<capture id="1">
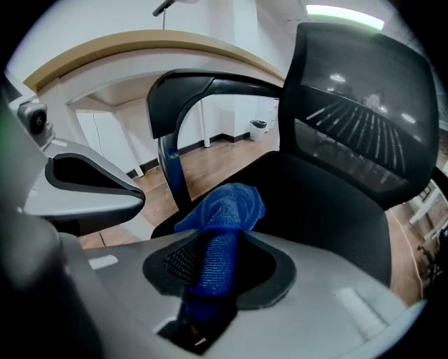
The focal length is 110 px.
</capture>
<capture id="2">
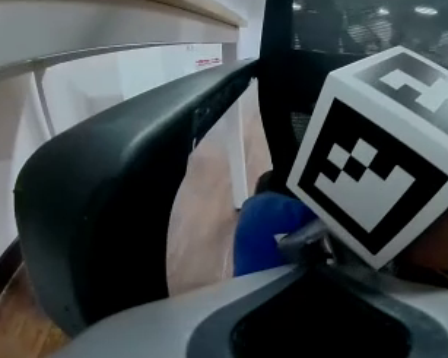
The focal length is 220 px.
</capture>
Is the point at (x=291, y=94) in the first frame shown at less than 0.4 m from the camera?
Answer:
yes
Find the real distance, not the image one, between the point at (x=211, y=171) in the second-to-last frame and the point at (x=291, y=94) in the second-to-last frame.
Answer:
0.89 m
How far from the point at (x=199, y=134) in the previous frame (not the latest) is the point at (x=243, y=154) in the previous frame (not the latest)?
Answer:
0.64 m
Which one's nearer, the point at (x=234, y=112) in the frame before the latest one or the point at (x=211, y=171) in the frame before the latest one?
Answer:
the point at (x=211, y=171) in the frame before the latest one
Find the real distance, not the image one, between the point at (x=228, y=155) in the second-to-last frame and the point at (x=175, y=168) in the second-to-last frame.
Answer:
1.15 m
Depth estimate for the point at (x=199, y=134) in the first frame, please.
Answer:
1.33 m
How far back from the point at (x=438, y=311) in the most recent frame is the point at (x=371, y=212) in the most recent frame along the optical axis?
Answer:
0.03 m
